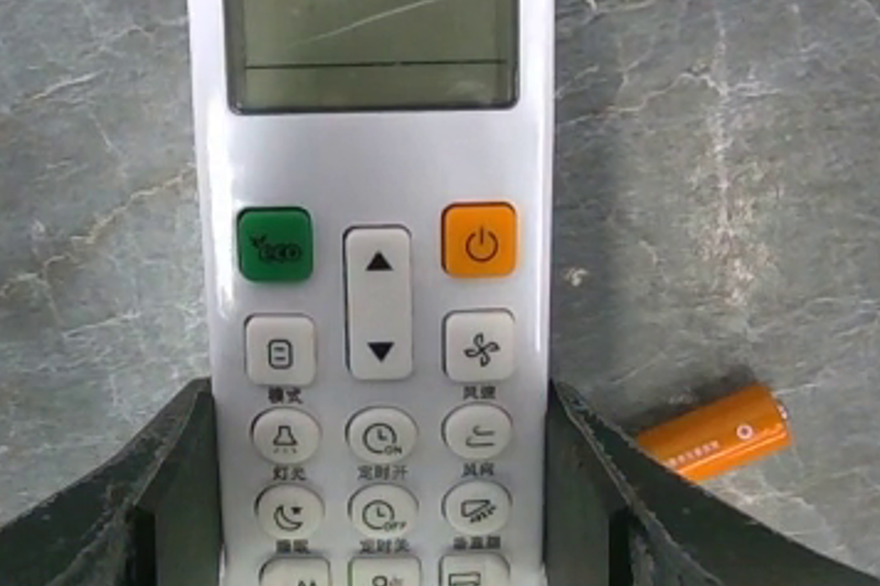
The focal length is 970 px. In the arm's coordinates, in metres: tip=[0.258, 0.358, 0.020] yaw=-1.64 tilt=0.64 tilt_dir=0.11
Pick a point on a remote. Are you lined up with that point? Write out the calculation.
Remote: pixel (378, 264)
Where the gripper would land if it went straight down: (382, 407)
Error right in the image ≈ 0.002 m
Error up in the image ≈ 0.027 m
Image right, in the arm's axes = (cos(yaw), sin(yaw)) = (cos(-1.64), sin(-1.64)) = (-0.069, -0.998)
Image up, in the arm's axes = (-sin(yaw), cos(yaw)) = (0.998, -0.069)
Move = error right × image right + error up × image up = 0.002 × (-0.069, -0.998) + 0.027 × (0.998, -0.069) = (0.027, -0.004) m
New position = tip + move = (0.258, 0.358) + (0.027, -0.004) = (0.285, 0.354) m
Distance to move = √(0.027² + (-0.004)²) = 0.027 m
Lined up (within 0.02 m)? 0.027 ≥ 0.02, so no
